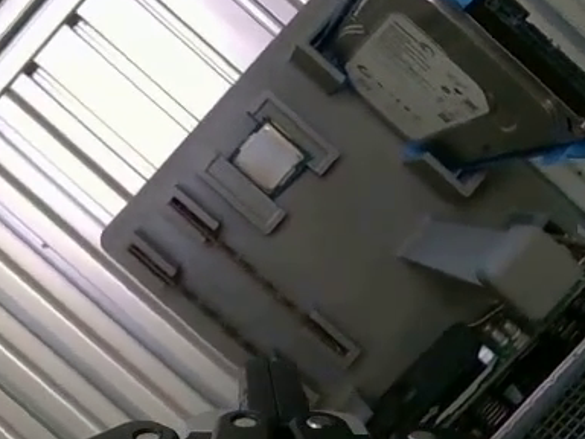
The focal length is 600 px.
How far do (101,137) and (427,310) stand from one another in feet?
0.738

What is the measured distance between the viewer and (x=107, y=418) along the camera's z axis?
365 mm

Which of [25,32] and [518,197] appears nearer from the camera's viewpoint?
[25,32]

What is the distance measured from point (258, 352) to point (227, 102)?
0.151m

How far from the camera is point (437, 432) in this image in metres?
0.117

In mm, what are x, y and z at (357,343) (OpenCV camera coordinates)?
(38, 75, 372)

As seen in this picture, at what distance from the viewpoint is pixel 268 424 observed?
0.118 meters

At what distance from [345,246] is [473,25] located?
0.172m

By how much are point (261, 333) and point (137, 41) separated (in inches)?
7.55

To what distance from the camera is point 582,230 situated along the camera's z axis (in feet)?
1.286

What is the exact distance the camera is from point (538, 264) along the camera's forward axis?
0.240m

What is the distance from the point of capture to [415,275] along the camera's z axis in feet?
1.226

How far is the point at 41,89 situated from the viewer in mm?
352

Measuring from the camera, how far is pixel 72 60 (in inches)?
13.91

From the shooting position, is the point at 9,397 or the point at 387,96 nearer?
the point at 387,96

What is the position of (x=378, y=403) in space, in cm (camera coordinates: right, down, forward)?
(4.8, 10.5, 35.2)

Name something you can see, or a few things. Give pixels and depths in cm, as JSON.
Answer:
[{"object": "pale label", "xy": [485, 354], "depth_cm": 31.2}]

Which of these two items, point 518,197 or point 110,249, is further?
point 518,197
